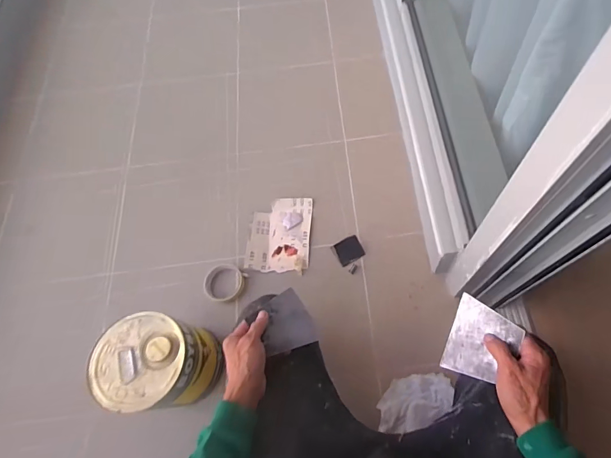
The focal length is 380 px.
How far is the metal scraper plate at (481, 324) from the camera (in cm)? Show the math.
Edge pixels: (482, 303), (458, 374)
True size ≈ 10.2 cm
Size in pixels = √((482 - 458)² + (374 - 303)²) = 75 px
Distance from the camera = focal length · true size / size in pixels = 380 · 10.2 / 75 = 51.7 cm
